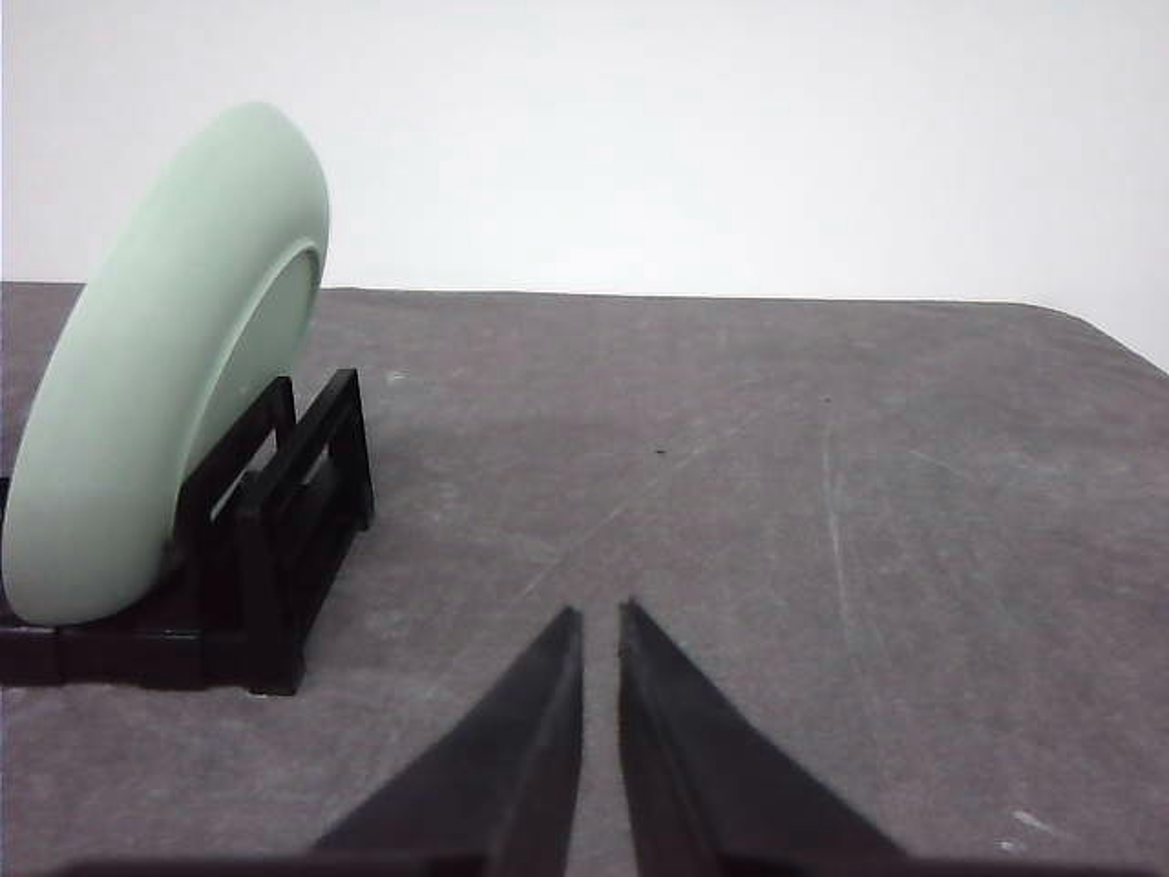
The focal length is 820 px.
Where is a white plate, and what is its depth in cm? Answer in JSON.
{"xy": [192, 315], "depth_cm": 23.0}
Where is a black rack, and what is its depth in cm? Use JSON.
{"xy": [258, 549], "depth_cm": 27.0}
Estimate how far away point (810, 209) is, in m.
0.694
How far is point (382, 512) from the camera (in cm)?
40.2
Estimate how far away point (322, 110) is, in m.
0.653
